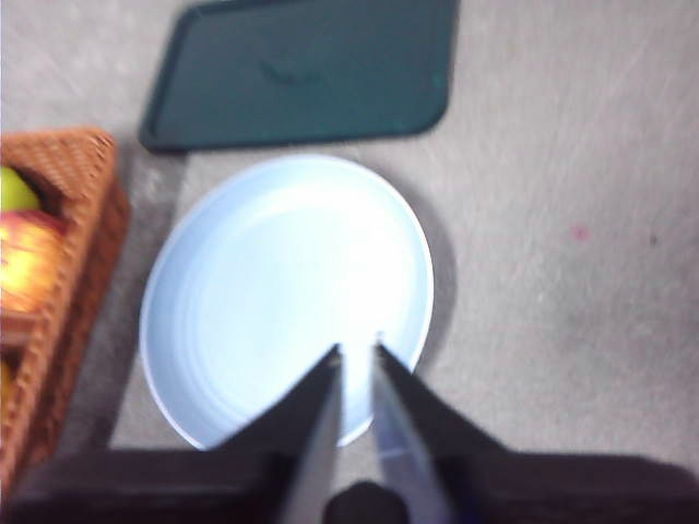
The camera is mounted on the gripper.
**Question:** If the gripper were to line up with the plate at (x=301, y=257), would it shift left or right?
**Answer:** Left.

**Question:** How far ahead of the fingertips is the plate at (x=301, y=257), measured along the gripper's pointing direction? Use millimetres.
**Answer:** About 219 millimetres.

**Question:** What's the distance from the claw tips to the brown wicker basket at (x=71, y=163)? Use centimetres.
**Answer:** About 36.7 centimetres.

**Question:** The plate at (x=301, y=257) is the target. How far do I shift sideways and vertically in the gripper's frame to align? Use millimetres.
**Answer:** Left by 40 millimetres, down by 51 millimetres.

